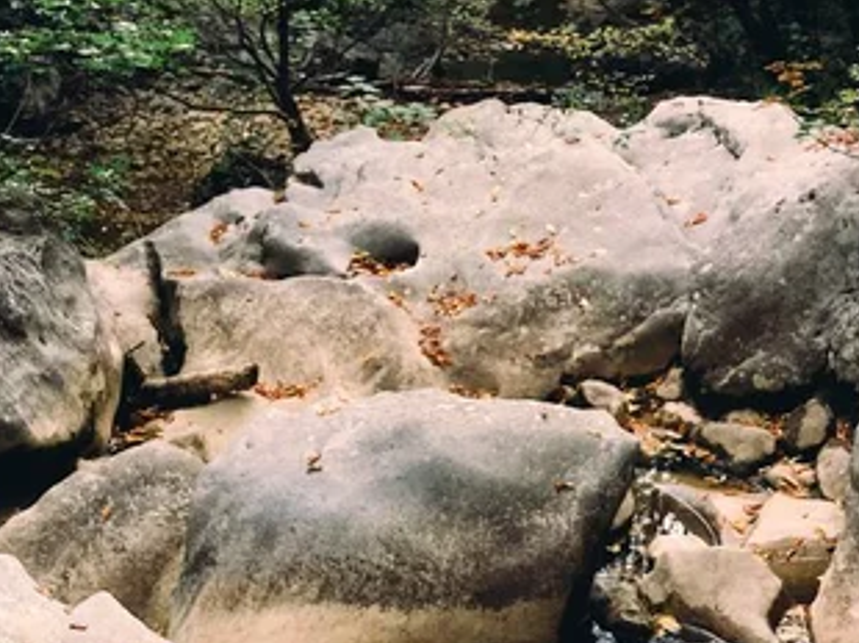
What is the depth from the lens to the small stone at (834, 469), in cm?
790.2
